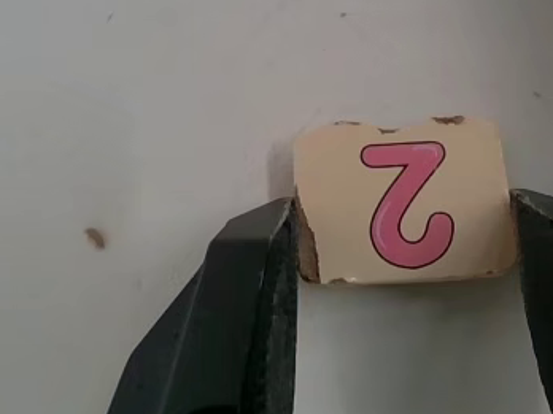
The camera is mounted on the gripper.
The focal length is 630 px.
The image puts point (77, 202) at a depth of 11.4 centimeters.
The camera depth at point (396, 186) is 9.7 centimeters.
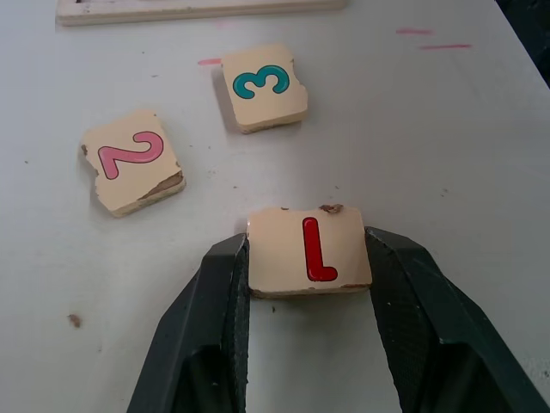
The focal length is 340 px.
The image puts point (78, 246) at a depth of 10.1 centimeters.
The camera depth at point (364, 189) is 11.2 centimeters.
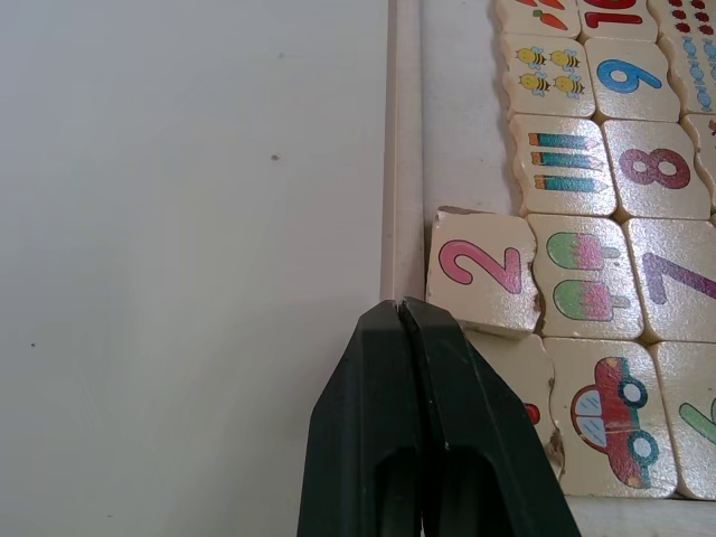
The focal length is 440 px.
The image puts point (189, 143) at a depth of 13.2 centimeters.
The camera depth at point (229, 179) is 12.8 centimeters.
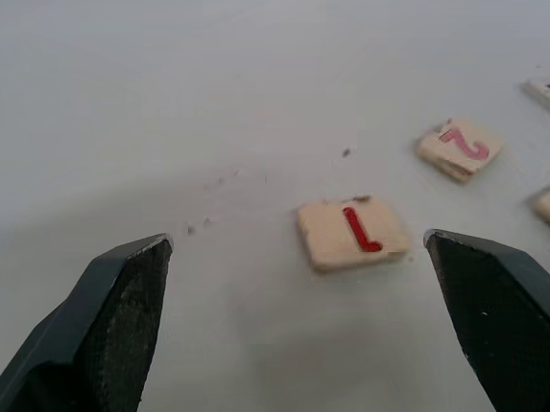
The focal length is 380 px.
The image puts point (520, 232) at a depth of 14.6 centimeters.
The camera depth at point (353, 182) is 15.4 centimeters.
